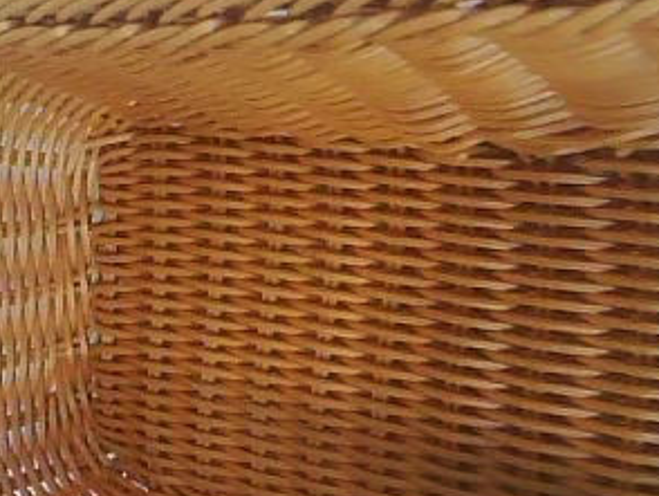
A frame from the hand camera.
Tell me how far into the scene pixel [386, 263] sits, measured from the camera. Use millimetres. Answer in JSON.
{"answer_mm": 324}
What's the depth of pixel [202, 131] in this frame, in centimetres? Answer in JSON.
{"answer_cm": 35.5}
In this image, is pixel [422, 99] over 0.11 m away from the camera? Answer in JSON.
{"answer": true}
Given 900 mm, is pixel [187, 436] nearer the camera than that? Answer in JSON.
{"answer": true}
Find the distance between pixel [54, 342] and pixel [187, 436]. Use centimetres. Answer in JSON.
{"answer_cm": 5.8}
